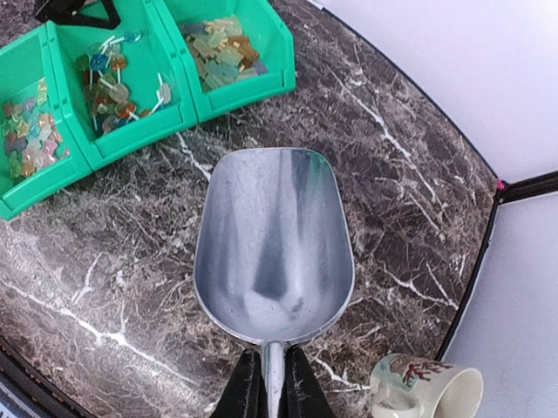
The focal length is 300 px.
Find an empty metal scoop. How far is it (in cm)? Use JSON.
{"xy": [275, 244], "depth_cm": 12.0}
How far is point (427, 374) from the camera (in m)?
0.275
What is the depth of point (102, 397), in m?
0.266
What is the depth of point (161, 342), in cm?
30.1
